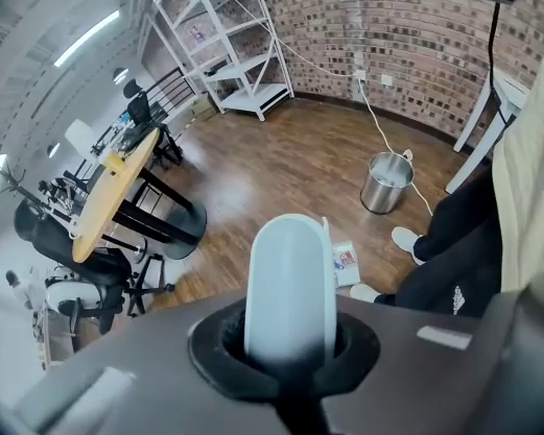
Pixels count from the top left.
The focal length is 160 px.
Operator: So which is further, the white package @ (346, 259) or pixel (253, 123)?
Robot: Pixel (253, 123) sits farther back.
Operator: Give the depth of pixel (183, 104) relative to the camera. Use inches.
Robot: The camera is 129.7 in from pixel (183, 104).
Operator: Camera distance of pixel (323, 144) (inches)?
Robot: 48.2 in.
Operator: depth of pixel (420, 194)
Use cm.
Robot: Roughly 79.3 cm from the viewpoint.
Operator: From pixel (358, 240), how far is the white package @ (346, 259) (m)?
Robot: I get 0.135 m.
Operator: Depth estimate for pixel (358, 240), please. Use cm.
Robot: Close to 84.0 cm.
